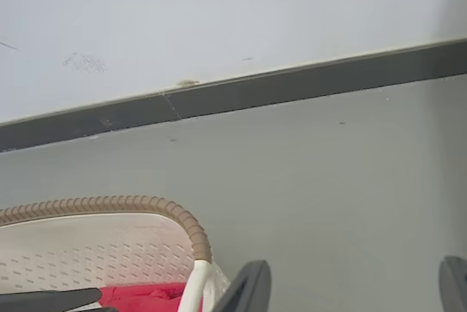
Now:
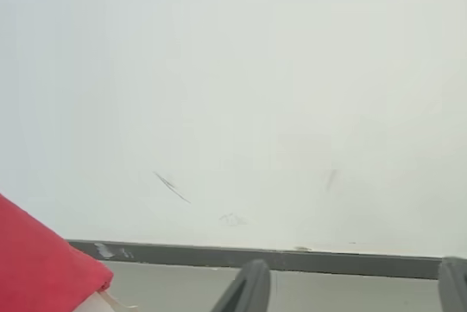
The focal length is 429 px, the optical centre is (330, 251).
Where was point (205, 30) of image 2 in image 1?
out of view
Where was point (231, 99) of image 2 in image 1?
out of view
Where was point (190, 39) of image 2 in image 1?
out of view
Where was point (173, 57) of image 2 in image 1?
out of view
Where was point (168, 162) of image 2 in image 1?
out of view
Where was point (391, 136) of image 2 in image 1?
out of view
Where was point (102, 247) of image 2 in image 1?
out of view
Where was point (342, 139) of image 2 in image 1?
out of view
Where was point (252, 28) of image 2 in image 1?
out of view
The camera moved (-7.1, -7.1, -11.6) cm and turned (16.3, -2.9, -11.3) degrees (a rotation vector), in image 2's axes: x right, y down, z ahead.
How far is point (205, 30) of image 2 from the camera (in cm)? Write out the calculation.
In image 1: out of view, so can't triangulate
Depth by eye ≈ 45.3 cm
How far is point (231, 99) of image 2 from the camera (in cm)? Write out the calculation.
In image 1: out of view, so can't triangulate
Depth by eye ≈ 50.8 cm
